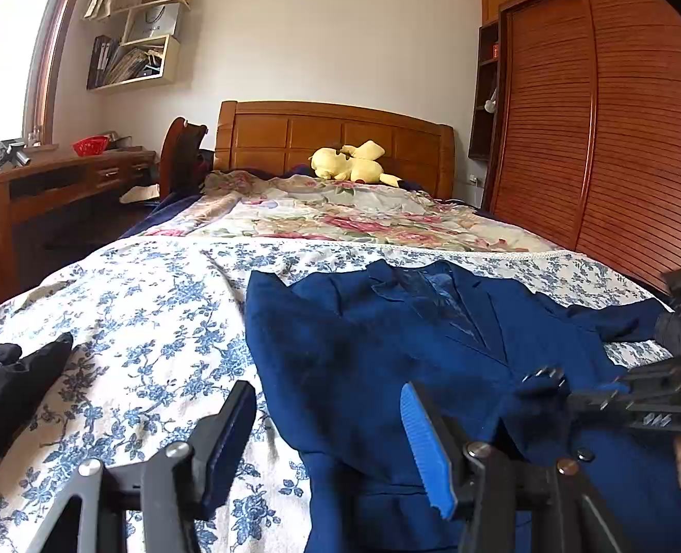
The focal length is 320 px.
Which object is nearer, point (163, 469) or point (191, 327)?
point (163, 469)

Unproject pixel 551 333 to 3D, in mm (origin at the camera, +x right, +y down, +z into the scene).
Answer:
(333, 81, 413)

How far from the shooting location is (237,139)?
168.9 centimetres

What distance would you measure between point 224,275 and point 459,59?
7.401ft

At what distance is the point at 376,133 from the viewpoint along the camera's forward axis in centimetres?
181.4

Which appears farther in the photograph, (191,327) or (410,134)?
(410,134)

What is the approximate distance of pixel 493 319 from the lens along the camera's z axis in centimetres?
45.2

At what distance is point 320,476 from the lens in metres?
0.15

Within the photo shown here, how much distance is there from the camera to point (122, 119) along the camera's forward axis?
61.53 inches

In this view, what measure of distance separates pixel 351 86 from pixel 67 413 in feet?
6.86

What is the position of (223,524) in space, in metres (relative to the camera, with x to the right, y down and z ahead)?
(-0.069, 0.145, 0.135)

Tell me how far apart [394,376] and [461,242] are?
2.542 ft

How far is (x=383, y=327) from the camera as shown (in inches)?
14.99

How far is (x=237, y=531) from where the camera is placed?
0.435 ft

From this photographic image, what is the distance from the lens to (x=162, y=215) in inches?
34.63

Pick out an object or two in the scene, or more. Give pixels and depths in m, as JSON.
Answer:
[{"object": "yellow plush toy", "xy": [354, 165], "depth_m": 1.663}, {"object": "wooden bed", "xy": [334, 134], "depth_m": 1.772}, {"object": "red basket", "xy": [90, 145], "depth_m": 1.192}]

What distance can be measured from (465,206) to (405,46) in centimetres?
119.0

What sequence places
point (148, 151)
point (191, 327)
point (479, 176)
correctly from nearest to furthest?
point (191, 327), point (148, 151), point (479, 176)
